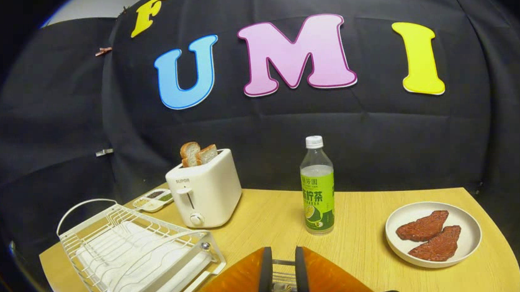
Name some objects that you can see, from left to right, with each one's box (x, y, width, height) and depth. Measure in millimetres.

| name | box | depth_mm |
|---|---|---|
| blue letter U | [154, 35, 64, 75] | 643 |
| white toaster | [166, 149, 76, 79] | 399 |
| bread slice | [180, 141, 20, 20] | 463 |
| bread slice | [195, 144, 23, 20] | 470 |
| pink letter M | [238, 14, 119, 83] | 475 |
| green labeled plastic bottle | [300, 136, 34, 98] | 332 |
| yellow letter I | [392, 22, 53, 73] | 451 |
| brown steak | [396, 210, 53, 31] | 291 |
| brown steak | [408, 226, 53, 36] | 231 |

